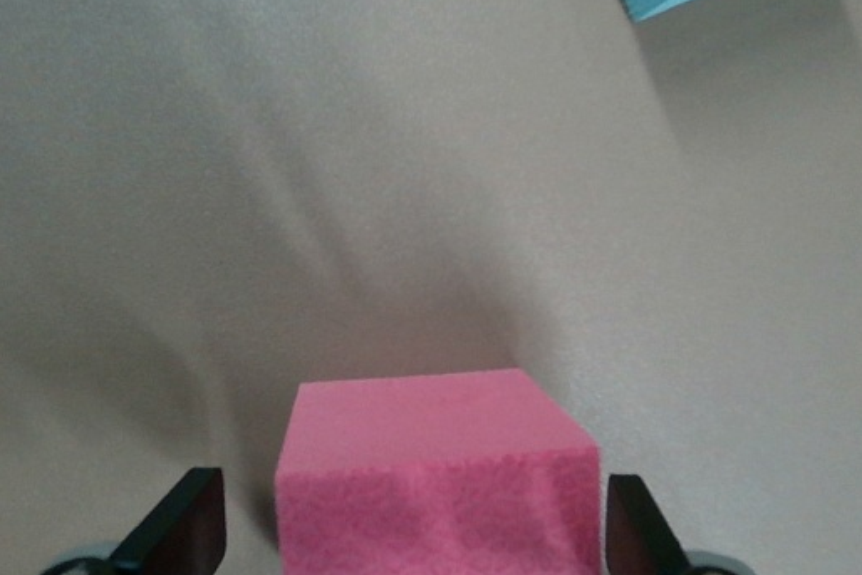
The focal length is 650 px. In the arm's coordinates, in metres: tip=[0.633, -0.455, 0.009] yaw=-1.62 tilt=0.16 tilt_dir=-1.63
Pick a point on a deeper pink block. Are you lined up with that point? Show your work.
Deeper pink block: pixel (440, 497)
Spot straight below the gripper: (417, 506)
Error right in the image ≈ 0.001 m
Error up in the image ≈ 0.023 m
Image right, in the arm's axes = (cos(yaw), sin(yaw)) = (cos(-1.62), sin(-1.62)) = (-0.049, -0.999)
Image up, in the arm's axes = (-sin(yaw), cos(yaw)) = (0.999, -0.049)
Move = error right · image right + error up · image up = 0.001 · (-0.049, -0.999) + 0.023 · (0.999, -0.049) = (0.023, -0.002) m
Goal = tip + move = (0.633, -0.455) + (0.023, -0.002) = (0.656, -0.457) m
Distance to move = √(0.023² + (-0.002)²) = 0.023 m
Lined up (within 0.02 m)? 0.023 ≥ 0.02, so no
